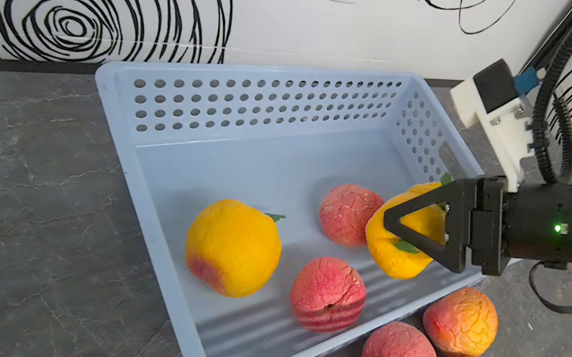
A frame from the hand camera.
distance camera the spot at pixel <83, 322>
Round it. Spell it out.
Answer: thirteen inches
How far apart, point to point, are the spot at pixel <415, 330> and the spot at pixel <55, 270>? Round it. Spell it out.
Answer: eleven inches
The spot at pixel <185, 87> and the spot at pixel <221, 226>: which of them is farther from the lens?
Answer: the spot at pixel <185, 87>
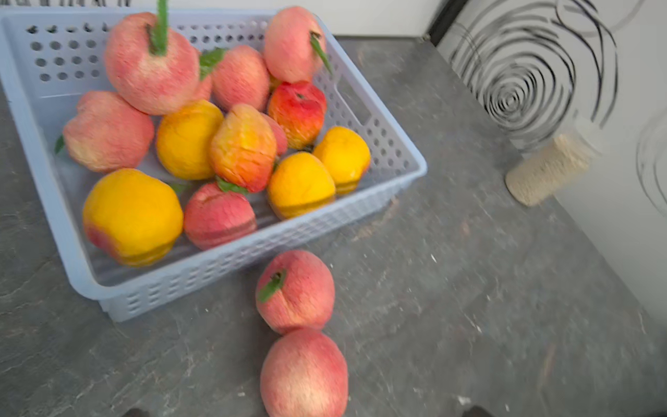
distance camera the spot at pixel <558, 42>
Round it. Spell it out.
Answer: twenty-six inches
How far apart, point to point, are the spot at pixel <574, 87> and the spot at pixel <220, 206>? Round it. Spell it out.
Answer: twenty-six inches
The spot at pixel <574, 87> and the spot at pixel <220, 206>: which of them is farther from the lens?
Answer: the spot at pixel <574, 87>
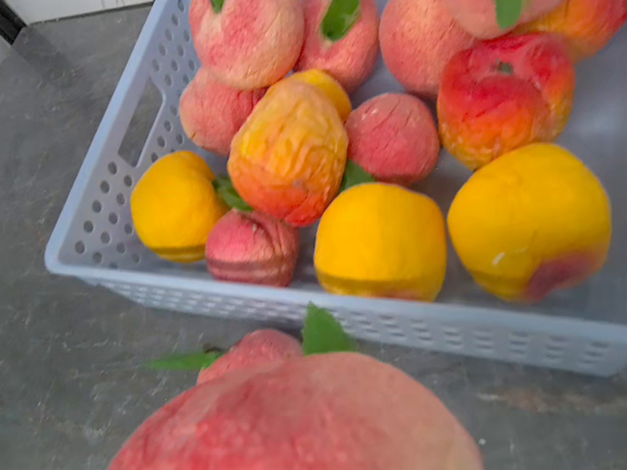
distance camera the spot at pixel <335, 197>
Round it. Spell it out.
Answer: eleven inches
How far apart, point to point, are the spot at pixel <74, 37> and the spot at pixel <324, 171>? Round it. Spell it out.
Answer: twenty inches
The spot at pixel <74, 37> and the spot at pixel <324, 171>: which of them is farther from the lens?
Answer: the spot at pixel <74, 37>
